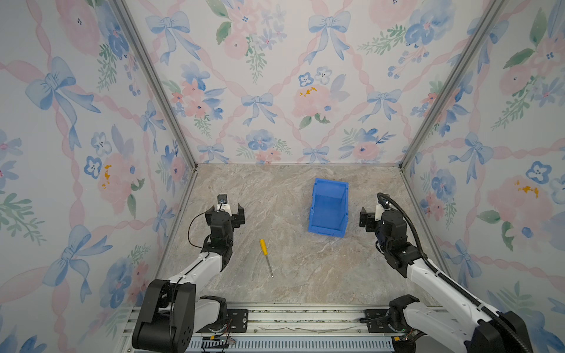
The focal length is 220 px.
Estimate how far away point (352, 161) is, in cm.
125.0
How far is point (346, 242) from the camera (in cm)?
94.3
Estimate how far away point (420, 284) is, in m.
0.550
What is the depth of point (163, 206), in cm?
98.2
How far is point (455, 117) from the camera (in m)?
0.891
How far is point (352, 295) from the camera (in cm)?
81.2
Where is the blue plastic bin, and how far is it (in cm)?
(330, 202), 106.4 cm
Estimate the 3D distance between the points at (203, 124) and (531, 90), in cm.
117.7
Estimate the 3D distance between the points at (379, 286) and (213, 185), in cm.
87.9
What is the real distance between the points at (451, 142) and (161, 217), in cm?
127.8
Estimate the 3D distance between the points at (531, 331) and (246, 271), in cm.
87.1
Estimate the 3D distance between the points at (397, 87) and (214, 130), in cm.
85.1
